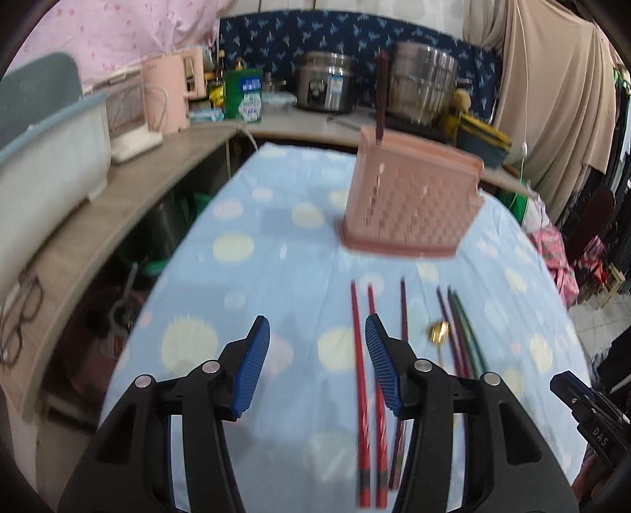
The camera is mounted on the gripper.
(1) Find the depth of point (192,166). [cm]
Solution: 39.6 cm
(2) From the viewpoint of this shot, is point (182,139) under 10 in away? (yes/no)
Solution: No
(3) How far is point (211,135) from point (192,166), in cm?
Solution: 16.1 cm
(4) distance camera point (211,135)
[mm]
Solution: 498 mm
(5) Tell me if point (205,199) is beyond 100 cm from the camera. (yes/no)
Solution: No
